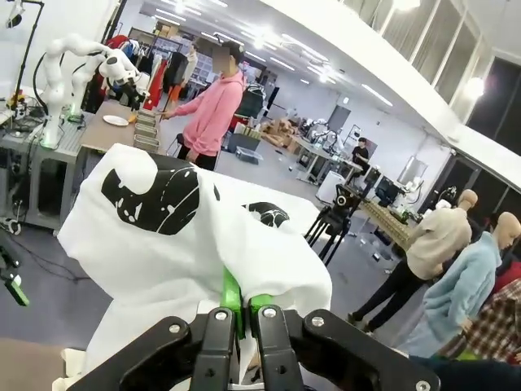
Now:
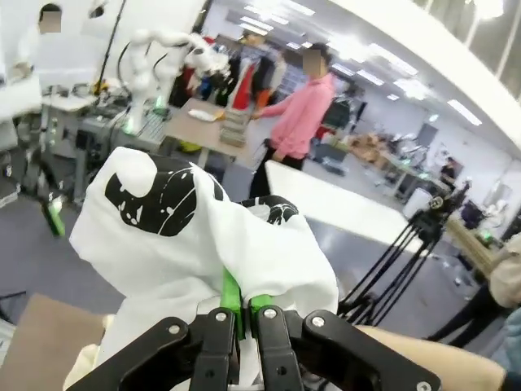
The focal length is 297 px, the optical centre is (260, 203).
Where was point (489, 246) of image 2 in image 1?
[406, 221]
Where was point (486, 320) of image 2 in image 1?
[408, 292]
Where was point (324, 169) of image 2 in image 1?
[238, 159]
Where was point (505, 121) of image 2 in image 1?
[418, 103]
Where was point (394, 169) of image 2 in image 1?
[306, 152]
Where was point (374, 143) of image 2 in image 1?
[287, 128]
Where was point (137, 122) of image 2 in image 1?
[54, 135]
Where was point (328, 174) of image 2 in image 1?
[242, 165]
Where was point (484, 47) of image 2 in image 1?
[399, 35]
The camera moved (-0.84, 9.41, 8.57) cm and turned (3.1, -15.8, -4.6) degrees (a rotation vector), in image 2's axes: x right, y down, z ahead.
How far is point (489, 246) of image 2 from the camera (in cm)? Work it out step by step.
Match in image 1: (406, 221)
Lens distortion: too large to triangulate
Depth ≈ 338.6 cm
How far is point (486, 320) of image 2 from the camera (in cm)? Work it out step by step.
Match in image 1: (408, 292)
Lens distortion: too large to triangulate
Depth ≈ 184.7 cm
